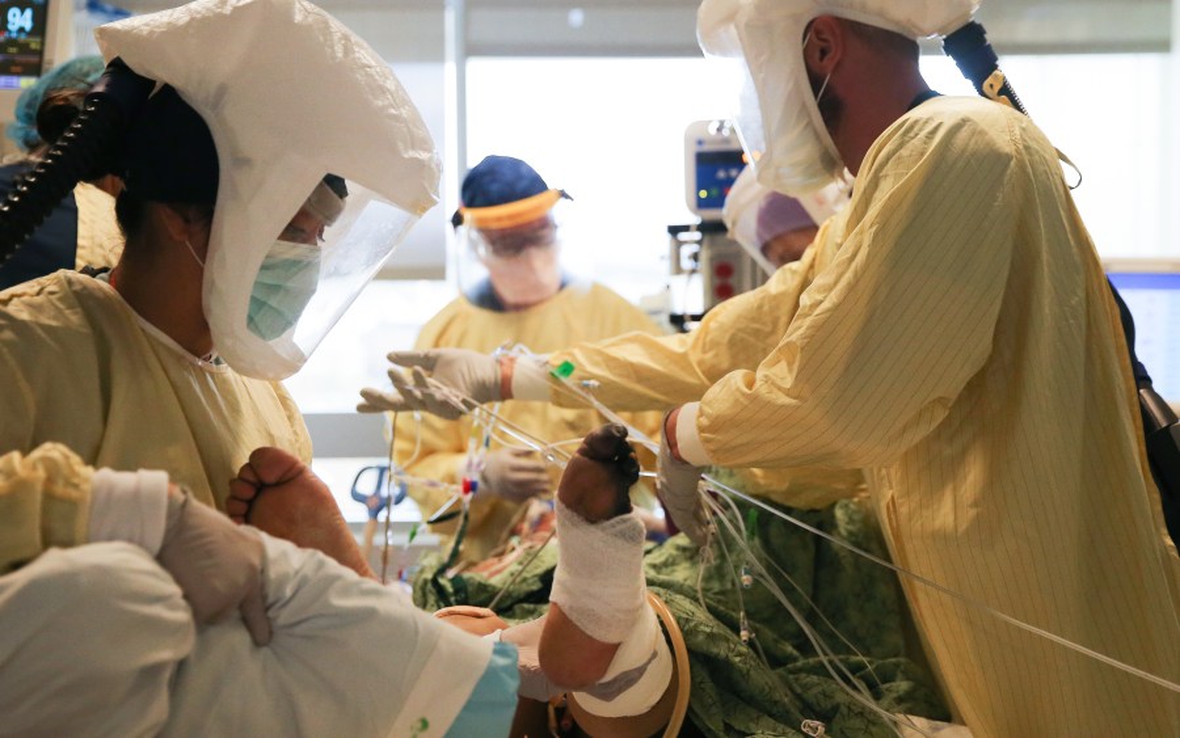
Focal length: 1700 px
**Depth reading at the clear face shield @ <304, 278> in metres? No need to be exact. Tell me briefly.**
Roughly 1.7 metres from the viewpoint.

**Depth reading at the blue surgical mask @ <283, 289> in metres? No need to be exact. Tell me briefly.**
Roughly 1.7 metres from the viewpoint.

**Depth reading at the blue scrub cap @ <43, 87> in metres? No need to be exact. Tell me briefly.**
Roughly 2.4 metres from the viewpoint.

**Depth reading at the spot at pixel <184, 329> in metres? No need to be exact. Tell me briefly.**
Roughly 1.7 metres from the viewpoint.

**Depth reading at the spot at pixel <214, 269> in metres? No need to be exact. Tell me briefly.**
Roughly 1.7 metres from the viewpoint.

